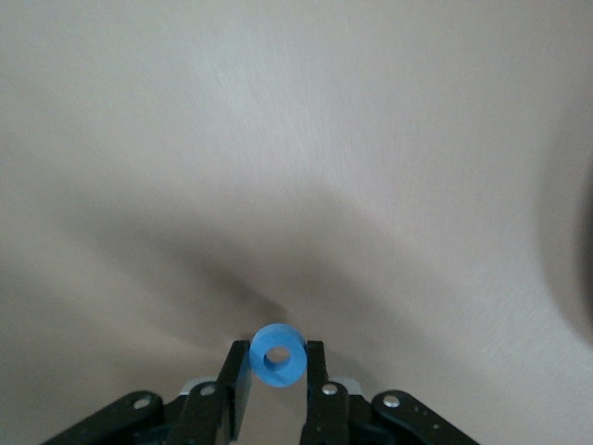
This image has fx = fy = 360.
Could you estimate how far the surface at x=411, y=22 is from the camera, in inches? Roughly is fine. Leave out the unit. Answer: 6
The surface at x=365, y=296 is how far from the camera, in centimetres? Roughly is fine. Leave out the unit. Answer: 17
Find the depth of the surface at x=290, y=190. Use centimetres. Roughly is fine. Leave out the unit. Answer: 16
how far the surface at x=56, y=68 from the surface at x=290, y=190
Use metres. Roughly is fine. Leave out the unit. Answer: 0.11
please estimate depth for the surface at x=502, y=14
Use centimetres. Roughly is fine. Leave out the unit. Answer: 15
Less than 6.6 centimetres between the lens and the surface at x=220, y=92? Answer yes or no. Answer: No.
